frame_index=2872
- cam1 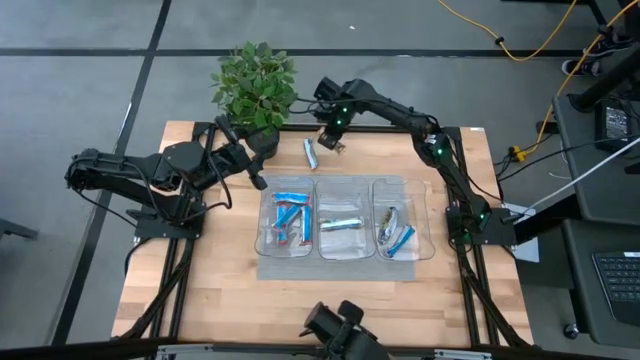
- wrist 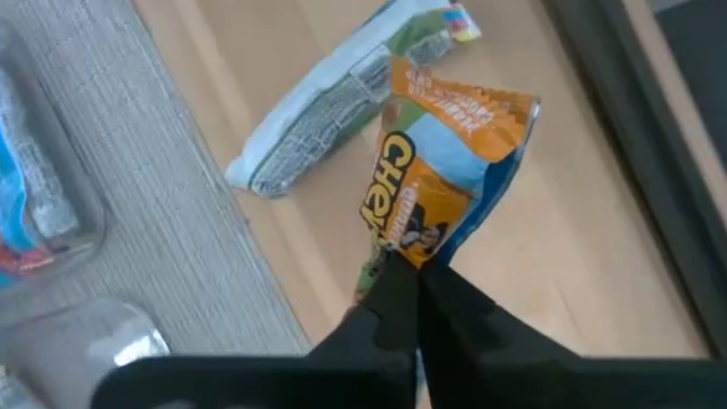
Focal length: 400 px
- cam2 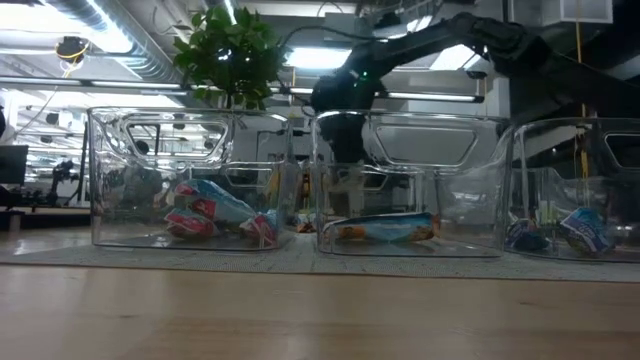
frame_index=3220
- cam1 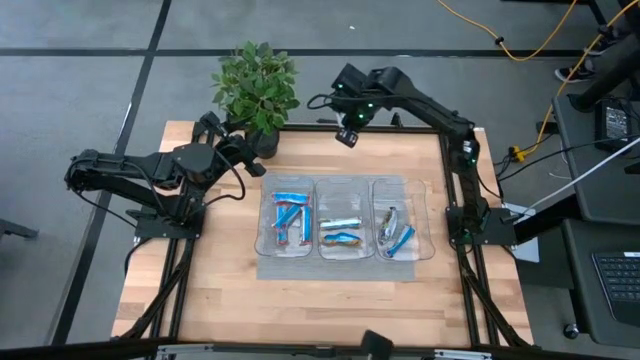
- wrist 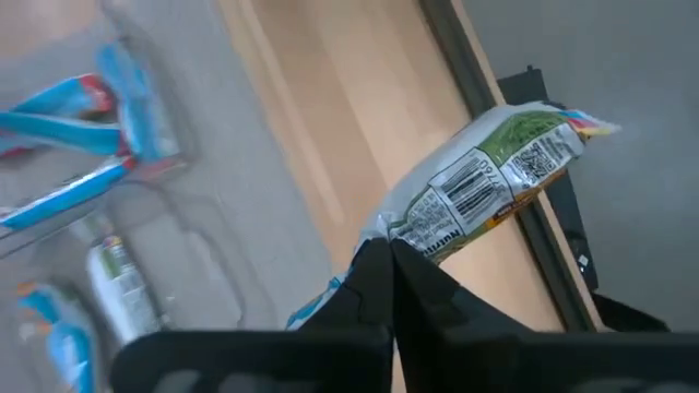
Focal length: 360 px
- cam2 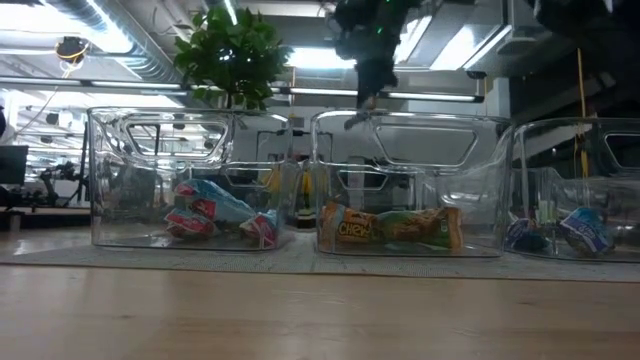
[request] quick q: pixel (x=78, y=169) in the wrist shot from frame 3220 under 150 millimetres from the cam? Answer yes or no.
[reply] no
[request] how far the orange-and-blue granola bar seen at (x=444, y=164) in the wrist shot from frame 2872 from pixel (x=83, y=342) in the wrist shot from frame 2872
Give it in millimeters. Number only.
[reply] 253
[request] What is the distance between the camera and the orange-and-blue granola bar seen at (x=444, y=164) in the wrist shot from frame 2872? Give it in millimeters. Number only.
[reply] 85
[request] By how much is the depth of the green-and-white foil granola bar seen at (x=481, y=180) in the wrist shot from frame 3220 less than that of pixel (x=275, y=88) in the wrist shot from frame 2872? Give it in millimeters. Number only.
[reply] 89
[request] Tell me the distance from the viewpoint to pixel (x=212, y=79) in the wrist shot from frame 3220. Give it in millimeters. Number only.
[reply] 326
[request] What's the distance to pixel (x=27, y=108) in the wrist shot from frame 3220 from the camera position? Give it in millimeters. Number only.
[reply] 291
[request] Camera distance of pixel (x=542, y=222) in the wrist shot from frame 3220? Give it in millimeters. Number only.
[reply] 305
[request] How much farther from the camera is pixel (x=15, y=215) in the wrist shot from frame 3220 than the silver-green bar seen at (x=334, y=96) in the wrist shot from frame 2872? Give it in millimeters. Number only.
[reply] 133
